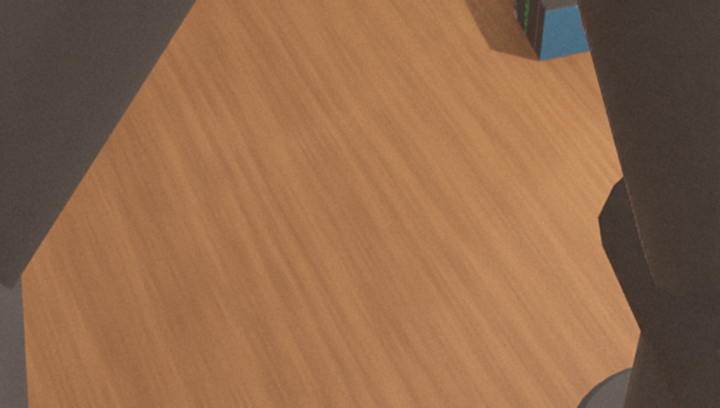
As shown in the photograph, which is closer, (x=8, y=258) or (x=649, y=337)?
(x=8, y=258)

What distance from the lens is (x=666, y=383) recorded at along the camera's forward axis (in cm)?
45.5

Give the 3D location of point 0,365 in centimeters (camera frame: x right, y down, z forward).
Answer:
(-5.9, 2.7, 21.9)

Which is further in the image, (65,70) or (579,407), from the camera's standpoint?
(579,407)

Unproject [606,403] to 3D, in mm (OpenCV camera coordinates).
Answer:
(106, 85, 569)

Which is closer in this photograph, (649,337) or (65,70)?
(65,70)

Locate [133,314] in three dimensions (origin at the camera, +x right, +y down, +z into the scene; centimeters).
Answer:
(-11.1, 5.4, 65.0)

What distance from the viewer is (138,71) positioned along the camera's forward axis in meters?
0.229

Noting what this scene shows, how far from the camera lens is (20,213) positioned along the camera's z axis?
224mm

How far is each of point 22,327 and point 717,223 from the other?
0.232 m

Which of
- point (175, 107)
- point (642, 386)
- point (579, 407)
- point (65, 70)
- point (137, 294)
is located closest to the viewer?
point (65, 70)

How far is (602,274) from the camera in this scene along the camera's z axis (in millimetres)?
663

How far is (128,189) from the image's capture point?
70.7cm

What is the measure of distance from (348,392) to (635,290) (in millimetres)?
191

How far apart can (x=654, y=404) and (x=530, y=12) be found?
33.0 centimetres

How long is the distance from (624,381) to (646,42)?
265 mm

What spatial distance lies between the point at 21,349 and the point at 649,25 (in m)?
0.183

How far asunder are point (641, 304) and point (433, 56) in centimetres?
34.2

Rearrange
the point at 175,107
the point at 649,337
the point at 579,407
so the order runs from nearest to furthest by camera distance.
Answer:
1. the point at 649,337
2. the point at 579,407
3. the point at 175,107

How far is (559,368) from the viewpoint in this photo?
0.624 m

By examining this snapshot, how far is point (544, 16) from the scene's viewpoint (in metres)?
0.747

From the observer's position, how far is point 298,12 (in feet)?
2.643

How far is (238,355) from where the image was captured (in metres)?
0.632
